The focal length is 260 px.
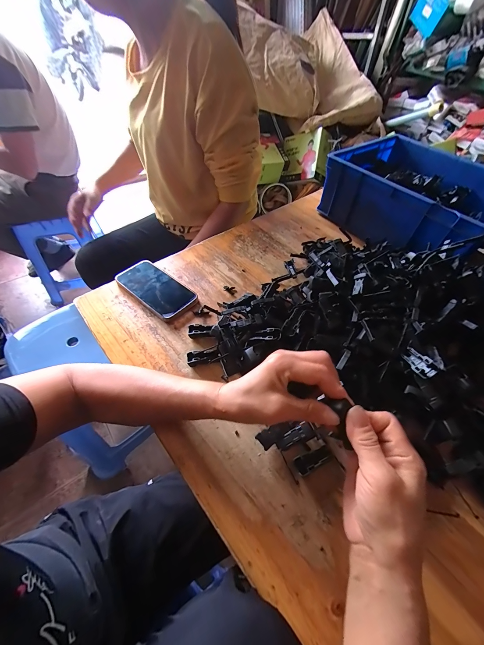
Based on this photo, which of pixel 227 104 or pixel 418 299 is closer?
pixel 418 299

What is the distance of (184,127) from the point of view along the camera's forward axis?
21.91 inches

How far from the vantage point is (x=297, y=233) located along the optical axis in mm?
592

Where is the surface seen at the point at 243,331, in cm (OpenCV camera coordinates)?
(0.2, 1.4, 38.1)

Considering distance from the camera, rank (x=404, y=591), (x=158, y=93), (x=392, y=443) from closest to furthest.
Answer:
(x=404, y=591), (x=392, y=443), (x=158, y=93)

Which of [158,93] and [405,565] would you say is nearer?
[405,565]

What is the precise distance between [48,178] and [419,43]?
1.85 m

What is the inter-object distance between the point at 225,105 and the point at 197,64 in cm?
8.0

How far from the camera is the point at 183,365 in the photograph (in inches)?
14.66

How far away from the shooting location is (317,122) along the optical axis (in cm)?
130.4

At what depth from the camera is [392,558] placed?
0.584 ft

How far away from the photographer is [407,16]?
4.336ft

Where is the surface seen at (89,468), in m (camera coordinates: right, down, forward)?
(-0.540, 0.515, 0.911)

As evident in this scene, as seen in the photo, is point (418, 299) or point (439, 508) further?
point (418, 299)

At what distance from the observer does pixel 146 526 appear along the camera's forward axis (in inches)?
14.47

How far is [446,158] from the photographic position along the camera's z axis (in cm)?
58.0

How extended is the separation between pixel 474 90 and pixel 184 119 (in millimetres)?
1722

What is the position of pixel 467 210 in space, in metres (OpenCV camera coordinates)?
(0.493, -0.246, 0.563)

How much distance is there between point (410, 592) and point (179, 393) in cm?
22.9

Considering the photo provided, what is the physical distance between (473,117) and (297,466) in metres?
1.88

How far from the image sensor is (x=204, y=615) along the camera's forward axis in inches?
8.02

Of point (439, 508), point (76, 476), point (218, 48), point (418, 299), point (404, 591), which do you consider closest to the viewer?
point (404, 591)

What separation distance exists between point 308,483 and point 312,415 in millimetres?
119
